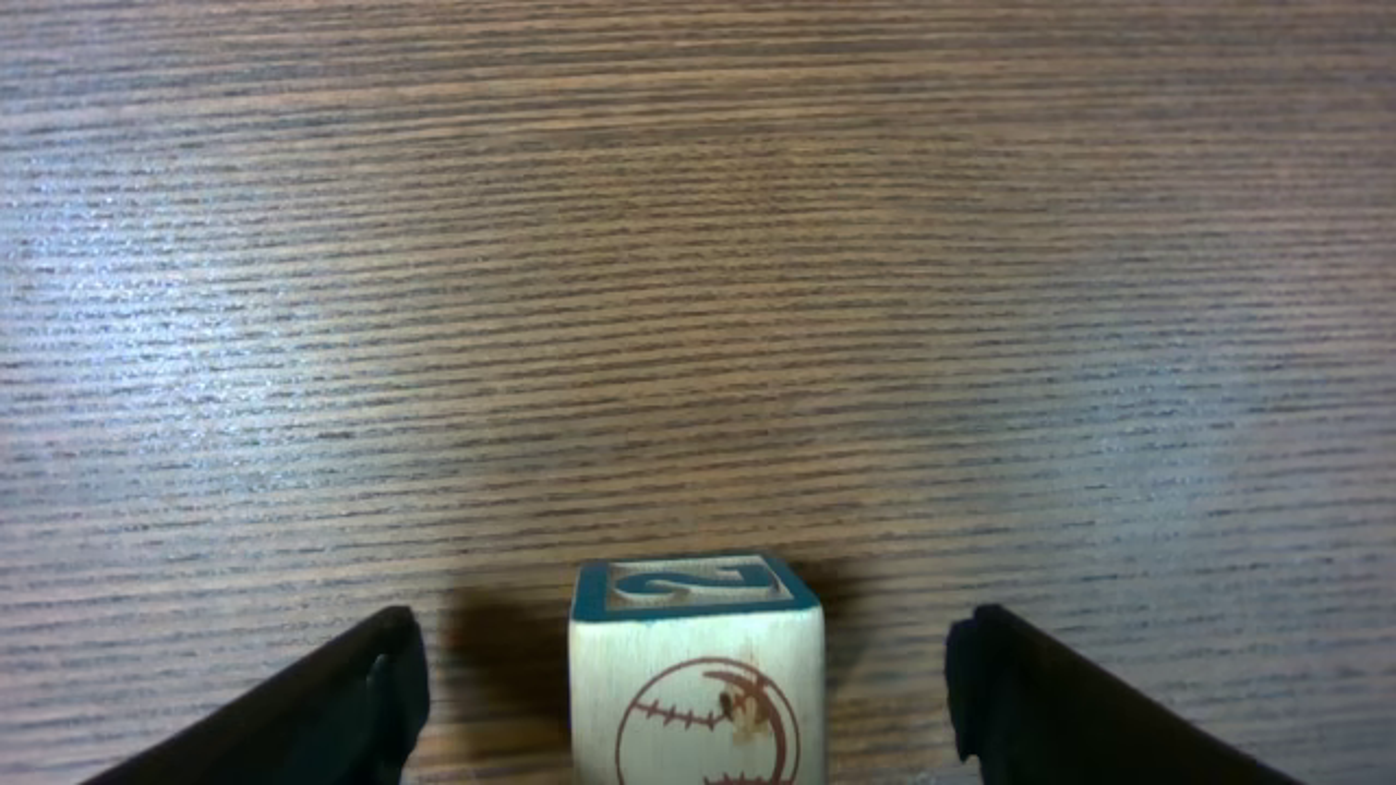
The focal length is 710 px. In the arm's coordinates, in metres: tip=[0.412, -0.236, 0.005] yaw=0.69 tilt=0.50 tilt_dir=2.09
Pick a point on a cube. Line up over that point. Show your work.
Cube: pixel (699, 687)
Going straight down, the gripper lands at: (692, 645)
Gap right in the picture ≈ -0.001 m
Gap up in the picture ≈ 0.001 m
Picture right, in the arm's axes = (cos(yaw), sin(yaw)) = (cos(0.69), sin(0.69)) = (0.771, 0.637)
Picture up, in the arm's axes = (-sin(yaw), cos(yaw)) = (-0.637, 0.771)
Move = gap right × picture right + gap up × picture up = -0.001 × (0.771, 0.637) + 0.001 × (-0.637, 0.771) = (-0.001, 0.000) m
Goal = tip + move = (0.412, -0.236) + (-0.001, 0.000) = (0.411, -0.236) m
Distance to move = √((-0.001)² + 0.000²) = 0.001 m
Lined up to begin with (within 0.02 m)? 0.001 < 0.02, so yes
